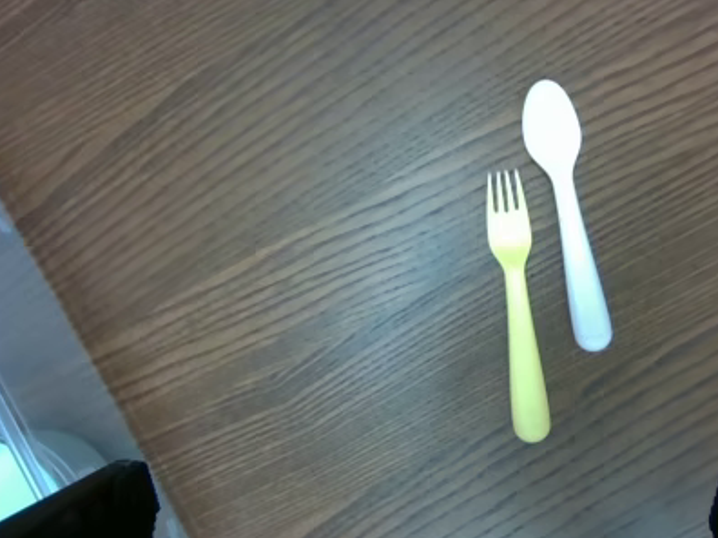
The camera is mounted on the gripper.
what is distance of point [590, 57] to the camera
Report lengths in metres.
0.34 m.
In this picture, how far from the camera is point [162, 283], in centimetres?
Around 39 cm.
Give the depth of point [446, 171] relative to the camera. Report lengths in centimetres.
Close to 36 cm.
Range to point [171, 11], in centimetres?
Roughly 40 cm.
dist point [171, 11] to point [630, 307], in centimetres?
Around 34 cm.
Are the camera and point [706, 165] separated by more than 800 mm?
no
